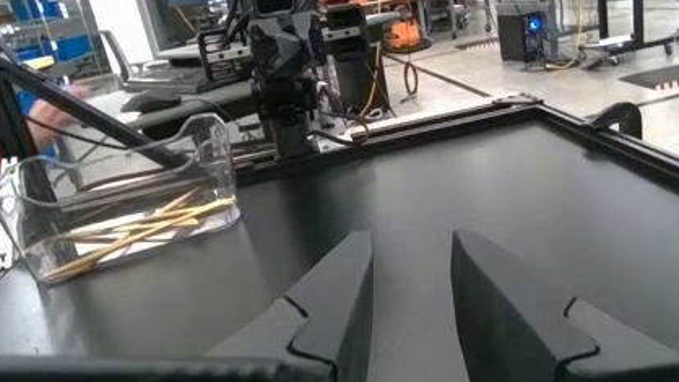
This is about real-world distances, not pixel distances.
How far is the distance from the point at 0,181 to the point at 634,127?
787mm

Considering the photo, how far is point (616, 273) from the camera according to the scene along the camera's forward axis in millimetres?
381

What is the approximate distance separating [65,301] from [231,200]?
7.91 inches

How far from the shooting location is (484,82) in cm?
348.9

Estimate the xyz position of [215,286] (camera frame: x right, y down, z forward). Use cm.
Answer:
(-10.9, 8.4, 47.8)

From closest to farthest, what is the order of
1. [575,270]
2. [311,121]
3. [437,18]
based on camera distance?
1. [575,270]
2. [311,121]
3. [437,18]

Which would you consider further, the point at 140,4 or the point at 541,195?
the point at 140,4

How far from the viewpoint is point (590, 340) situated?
0.203 feet

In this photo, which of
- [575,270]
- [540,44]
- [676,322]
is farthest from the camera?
[540,44]

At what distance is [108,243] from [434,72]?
143.17 inches

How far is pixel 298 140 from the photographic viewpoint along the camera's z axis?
0.750 meters

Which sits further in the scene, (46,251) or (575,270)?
(46,251)

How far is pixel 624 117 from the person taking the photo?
25.47 inches

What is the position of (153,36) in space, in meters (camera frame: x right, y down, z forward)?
(-1.430, -1.194, 4.069)

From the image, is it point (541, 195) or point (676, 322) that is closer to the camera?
point (676, 322)

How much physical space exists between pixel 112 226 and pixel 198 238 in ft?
0.379

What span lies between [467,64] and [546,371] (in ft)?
13.944

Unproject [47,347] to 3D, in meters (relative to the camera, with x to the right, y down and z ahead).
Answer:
(-0.242, 0.129, 0.454)

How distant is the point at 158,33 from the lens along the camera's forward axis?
4.086 m

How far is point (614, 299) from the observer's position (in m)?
0.356

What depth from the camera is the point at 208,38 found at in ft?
1.833

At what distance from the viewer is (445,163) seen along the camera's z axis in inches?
25.53

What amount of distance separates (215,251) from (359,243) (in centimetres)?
47.3
